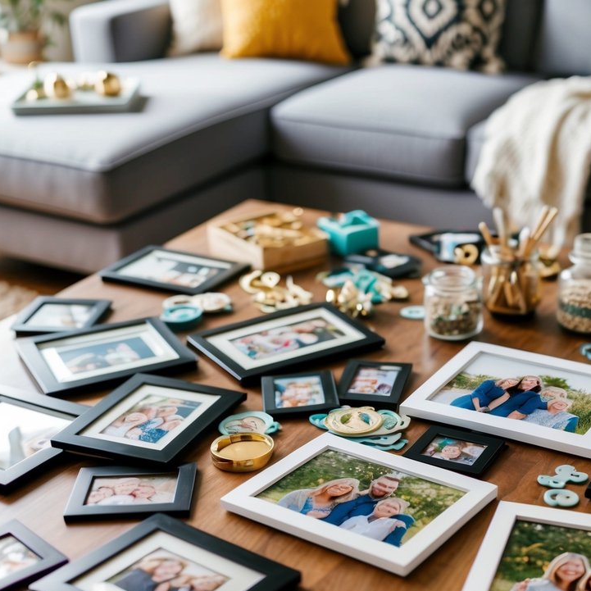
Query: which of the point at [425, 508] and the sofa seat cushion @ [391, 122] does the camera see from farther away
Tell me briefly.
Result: The sofa seat cushion @ [391, 122].
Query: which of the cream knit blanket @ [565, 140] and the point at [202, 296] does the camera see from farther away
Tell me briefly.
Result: The cream knit blanket @ [565, 140].
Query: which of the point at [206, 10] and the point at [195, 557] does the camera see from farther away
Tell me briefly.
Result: The point at [206, 10].
